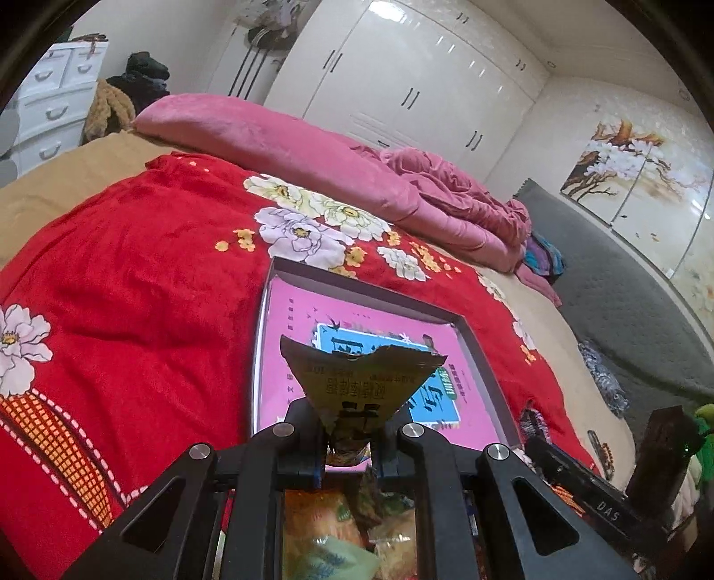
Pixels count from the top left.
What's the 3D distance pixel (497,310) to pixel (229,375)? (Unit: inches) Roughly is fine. 22 in
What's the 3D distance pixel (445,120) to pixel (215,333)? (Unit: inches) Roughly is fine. 113 in
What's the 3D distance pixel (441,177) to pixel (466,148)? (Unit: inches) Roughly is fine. 79 in
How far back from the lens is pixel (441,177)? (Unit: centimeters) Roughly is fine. 94 cm
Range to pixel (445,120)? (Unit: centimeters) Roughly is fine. 215 cm
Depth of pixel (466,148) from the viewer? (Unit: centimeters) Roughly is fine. 235 cm
